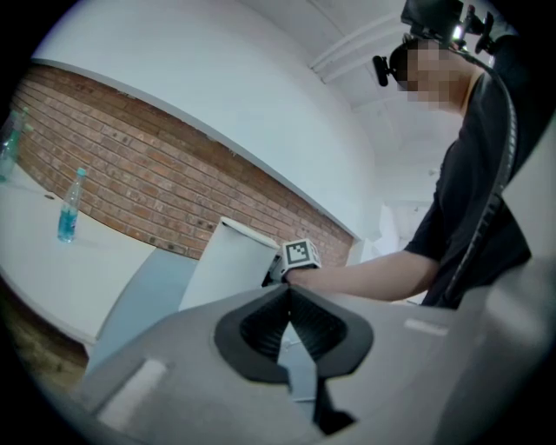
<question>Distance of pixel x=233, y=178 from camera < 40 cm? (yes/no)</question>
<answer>no</answer>
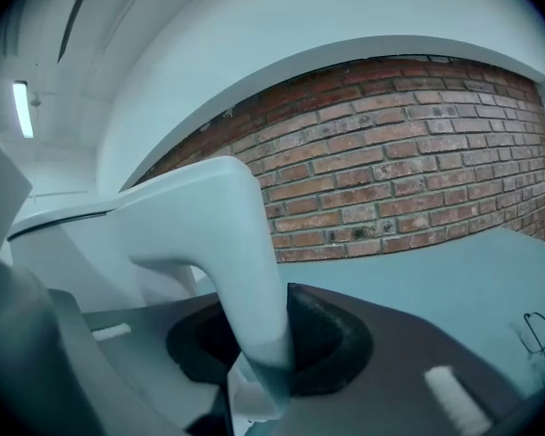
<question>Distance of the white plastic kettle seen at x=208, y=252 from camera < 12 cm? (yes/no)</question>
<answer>yes</answer>
